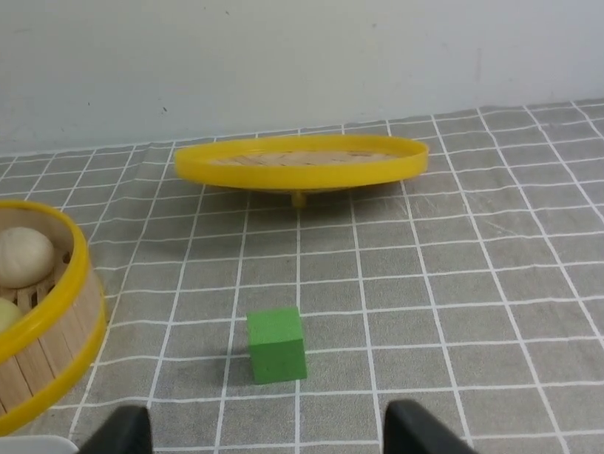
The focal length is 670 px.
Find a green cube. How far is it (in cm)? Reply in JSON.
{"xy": [274, 324], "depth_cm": 42.7}
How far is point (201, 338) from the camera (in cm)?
47.9
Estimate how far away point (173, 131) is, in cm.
77.2
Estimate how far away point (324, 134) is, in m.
0.727
